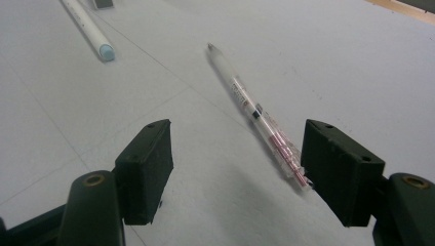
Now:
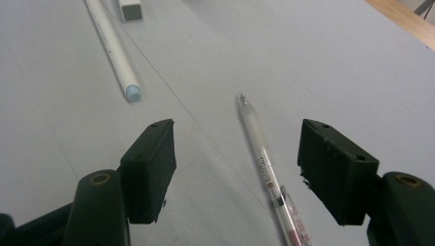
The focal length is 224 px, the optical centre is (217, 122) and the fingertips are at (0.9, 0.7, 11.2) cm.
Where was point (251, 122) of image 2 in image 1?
[220, 62]
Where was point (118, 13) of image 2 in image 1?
[91, 4]
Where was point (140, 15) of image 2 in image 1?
[110, 2]
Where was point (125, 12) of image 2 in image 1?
[97, 1]
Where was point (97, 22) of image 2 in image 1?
[70, 7]
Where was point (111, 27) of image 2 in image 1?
[84, 10]
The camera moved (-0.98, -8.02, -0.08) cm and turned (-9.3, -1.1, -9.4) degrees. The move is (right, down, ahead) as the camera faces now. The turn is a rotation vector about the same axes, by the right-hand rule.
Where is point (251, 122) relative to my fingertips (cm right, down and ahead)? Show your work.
Same point in image 1: (220, 62)
Lens distortion: small
Without the rotation = (220, 62) rotated by (9.3, 1.1, 9.4) degrees = (238, 23)
Disparity in y = 23 - 122 = -99 px
Pixels from centre = 23 - 122 = -99 px
Depth = (focal length × move down - pixels from centre × move ahead) / disparity = (224 × (-8.02) - (-99) × (-0.08)) / (-99) = (-1796.48 - 7.92) / (-99) = -1804.4 / (-99) = 18.2 cm
Right of the camera = (x - centre x) × depth / focal length = (251 - 217) × 18.2 / 224 = 2.8 cm
Down from the camera = (y - centre y) × depth / focal length = (122 - 122) × 18.2 / 224 = 0.0 cm
From the fingertips = (right, down, depth) - fingertips = (2.8, 0.0, 18.2) - (0.9, 0.7, 11.2) = (1.9, -0.7, 7.0) cm
If I closed now, would that point be between the fingertips? no
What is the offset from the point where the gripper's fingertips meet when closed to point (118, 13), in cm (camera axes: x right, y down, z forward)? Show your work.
Same point in image 1: (91, 4)
Lens distortion: small
Without the rotation = (91, 4) rotated by (9.3, 1.1, 9.4) degrees = (109, -67)
Disparity in y = -67 - 13 = -80 px
Pixels from centre = -67 - 122 = -189 px
Depth = (focal length × move down - pixels from centre × move ahead) / disparity = (224 × (-8.02) - (-189) × (-0.08)) / (-80) = (-1796.48 - 15.12) / (-80) = -1811.6 / (-80) = 22.6 cm
Right of the camera = (x - centre x) × depth / focal length = (118 - 217) × 22.6 / 224 = -10.0 cm
Down from the camera = (y - centre y) × depth / focal length = (13 - 122) × 22.6 / 224 = -11.0 cm
From the fingertips = (right, down, depth) - fingertips = (-10.0, -11.0, 22.6) - (0.9, 0.7, 11.2) = (-10.9, -11.7, 11.4) cm
If I closed now, would that point be between the fingertips? no
